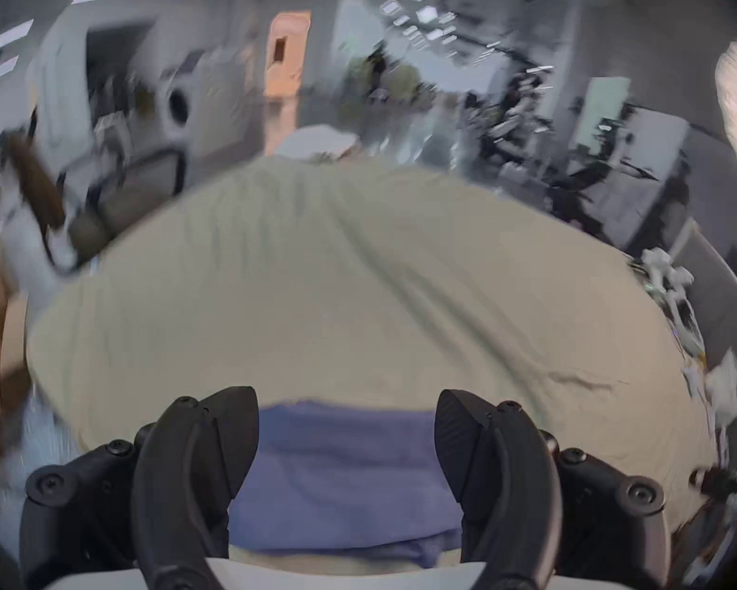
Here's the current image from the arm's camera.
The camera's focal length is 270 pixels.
- how far away is the surface at (493, 177) from the camera in this shot
- Approximately 287.4 cm
- I need to know: is the surface at (182, 182) nearer the camera than the surface at (458, 355) is? (Y/N)
- N
- i need the depth for the surface at (308, 71)
- Approximately 482.1 cm
- How far does the surface at (266, 503) sit from the surface at (182, 182)?
- Approximately 82.7 cm
- What distance is there between the surface at (493, 177) and the surface at (264, 417)?
- Approximately 347.8 cm
